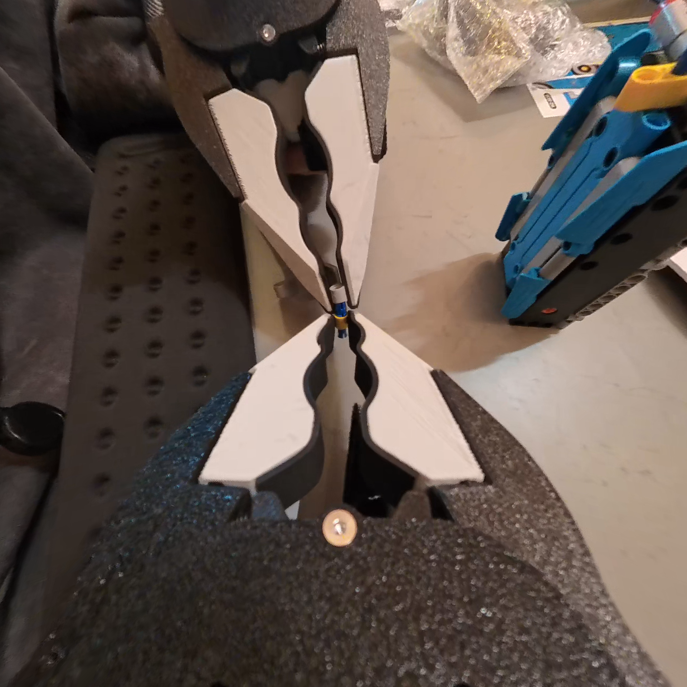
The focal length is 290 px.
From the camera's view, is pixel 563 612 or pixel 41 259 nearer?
pixel 563 612

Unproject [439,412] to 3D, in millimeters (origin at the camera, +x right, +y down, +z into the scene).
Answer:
(27, 19, 79)

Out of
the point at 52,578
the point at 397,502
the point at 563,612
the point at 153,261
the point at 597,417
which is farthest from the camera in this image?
the point at 153,261

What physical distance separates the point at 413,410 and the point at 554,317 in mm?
136

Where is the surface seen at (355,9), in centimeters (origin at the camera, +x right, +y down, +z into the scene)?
(0.5, -13.2, 11.4)

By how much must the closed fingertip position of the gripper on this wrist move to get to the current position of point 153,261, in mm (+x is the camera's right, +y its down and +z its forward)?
(-118, -36, 29)

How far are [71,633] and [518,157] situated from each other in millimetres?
321

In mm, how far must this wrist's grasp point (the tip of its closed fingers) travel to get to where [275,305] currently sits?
59

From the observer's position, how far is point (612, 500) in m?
0.142

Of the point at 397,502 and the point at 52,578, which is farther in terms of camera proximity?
the point at 52,578

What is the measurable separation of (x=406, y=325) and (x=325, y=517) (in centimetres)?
14.1

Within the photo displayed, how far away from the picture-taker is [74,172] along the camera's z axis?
0.221m

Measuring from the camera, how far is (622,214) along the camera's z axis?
0.098 m

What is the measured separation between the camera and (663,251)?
4.33 inches

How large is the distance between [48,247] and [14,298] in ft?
0.152

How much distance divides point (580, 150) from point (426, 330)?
0.339 ft

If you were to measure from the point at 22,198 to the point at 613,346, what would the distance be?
406 mm

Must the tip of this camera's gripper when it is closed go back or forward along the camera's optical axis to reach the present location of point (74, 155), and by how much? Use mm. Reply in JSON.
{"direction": "forward", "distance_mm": 69}

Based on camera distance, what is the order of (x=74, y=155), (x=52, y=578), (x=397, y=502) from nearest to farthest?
(x=397, y=502), (x=52, y=578), (x=74, y=155)

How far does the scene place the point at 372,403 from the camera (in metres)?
0.083

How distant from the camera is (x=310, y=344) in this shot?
0.108 metres

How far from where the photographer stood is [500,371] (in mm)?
168

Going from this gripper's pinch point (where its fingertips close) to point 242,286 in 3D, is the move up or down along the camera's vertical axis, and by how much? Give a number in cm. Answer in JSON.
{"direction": "up", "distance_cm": 2.2}

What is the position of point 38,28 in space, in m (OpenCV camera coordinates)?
(-0.213, -0.220, 0.202)

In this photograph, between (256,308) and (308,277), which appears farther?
(256,308)

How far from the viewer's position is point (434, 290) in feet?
0.622

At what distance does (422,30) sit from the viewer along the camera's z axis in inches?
10.24
